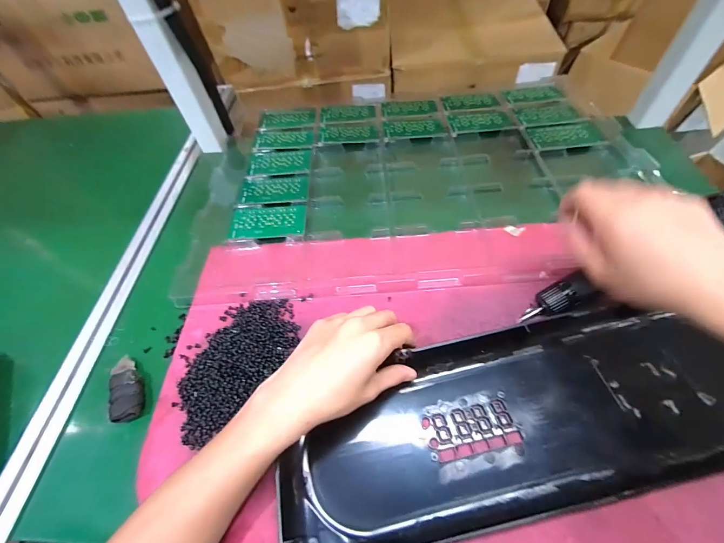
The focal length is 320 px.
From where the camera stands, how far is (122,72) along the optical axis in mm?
958

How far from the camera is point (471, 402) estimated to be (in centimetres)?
30.8

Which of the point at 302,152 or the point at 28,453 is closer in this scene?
the point at 28,453

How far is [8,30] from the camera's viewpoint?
81.6 centimetres

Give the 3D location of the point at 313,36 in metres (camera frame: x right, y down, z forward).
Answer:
(-0.133, -0.645, 0.884)

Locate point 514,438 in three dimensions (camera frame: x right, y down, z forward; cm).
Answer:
(13.7, 15.0, 28.8)

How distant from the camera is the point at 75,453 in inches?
13.40

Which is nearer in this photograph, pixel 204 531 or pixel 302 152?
pixel 204 531

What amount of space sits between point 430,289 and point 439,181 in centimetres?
19.6

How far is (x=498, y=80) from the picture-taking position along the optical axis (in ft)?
3.476

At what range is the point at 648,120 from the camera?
52.4 centimetres

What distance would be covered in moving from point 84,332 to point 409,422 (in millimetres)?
410

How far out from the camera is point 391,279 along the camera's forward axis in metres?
0.395

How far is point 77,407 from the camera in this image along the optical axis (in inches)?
13.88

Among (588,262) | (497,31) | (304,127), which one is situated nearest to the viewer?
(588,262)

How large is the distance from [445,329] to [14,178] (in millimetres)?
1255

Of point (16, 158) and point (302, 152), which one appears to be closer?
point (302, 152)

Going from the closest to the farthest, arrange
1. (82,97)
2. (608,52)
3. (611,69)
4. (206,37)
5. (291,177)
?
(291,177)
(206,37)
(82,97)
(611,69)
(608,52)

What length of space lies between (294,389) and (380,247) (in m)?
0.227

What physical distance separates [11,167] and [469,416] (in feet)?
4.223

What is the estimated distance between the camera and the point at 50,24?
80.5 cm

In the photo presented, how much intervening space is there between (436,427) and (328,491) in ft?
0.361

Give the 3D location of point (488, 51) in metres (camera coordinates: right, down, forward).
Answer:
(0.421, -0.732, 1.069)
